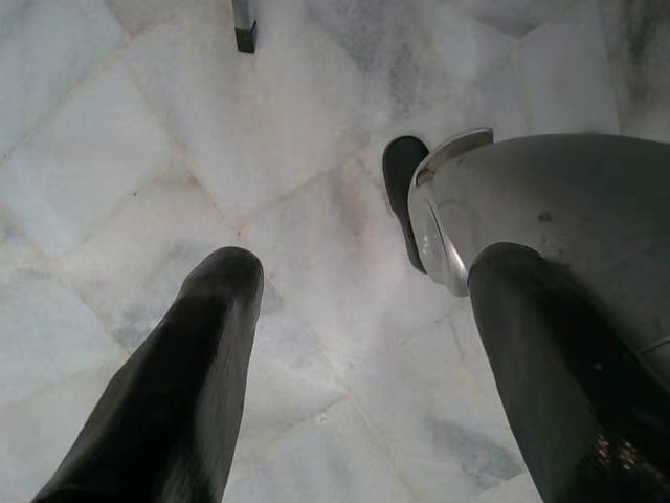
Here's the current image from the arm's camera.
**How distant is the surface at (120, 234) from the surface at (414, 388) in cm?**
About 48.4 cm, straight-line.

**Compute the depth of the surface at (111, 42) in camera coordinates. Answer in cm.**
Close to 54.3 cm.

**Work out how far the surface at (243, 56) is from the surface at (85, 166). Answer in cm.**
Estimated: 26.3 cm.

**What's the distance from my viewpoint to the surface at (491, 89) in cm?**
It's roughly 55.4 cm from the lens.

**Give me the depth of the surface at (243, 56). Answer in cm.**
It's roughly 54.7 cm from the lens.

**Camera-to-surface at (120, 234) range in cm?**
60.0 cm, roughly.

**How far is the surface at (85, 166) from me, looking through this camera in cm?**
About 57.9 cm.

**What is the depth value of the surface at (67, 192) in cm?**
58.7 cm.

